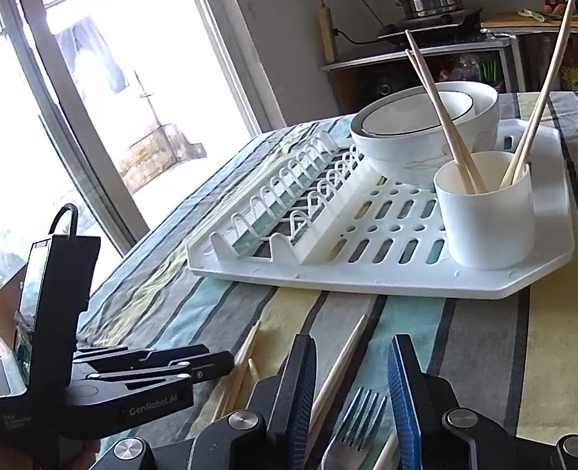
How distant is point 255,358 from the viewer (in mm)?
277

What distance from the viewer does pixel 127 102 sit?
2727 mm

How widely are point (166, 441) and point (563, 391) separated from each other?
10.32 inches

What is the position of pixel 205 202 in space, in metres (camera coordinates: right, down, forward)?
(-0.131, -0.051, 0.586)

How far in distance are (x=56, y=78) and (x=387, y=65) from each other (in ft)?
3.903

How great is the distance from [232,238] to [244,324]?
0.139 metres

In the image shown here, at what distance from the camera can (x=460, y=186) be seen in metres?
0.255

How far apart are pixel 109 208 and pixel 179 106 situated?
2.302 metres

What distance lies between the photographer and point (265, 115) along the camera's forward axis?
4.545 feet

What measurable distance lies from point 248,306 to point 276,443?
0.845 feet

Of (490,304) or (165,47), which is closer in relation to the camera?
(490,304)

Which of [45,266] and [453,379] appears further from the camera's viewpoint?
[453,379]

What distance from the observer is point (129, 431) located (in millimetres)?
259

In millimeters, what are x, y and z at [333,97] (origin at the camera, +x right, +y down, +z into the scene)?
(168, -564, 1486)

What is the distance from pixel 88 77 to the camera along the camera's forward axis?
7.538ft

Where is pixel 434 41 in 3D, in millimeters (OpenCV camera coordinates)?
(470, -673, 1115)

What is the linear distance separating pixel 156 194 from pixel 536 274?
3.530 metres

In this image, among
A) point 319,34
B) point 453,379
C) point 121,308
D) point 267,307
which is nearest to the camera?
point 453,379

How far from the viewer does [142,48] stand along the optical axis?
2706 mm

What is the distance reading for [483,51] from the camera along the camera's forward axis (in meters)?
1.048

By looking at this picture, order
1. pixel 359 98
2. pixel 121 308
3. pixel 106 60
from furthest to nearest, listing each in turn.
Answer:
pixel 106 60 > pixel 359 98 > pixel 121 308

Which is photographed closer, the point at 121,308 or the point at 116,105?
the point at 121,308

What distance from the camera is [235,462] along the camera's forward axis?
6.6cm
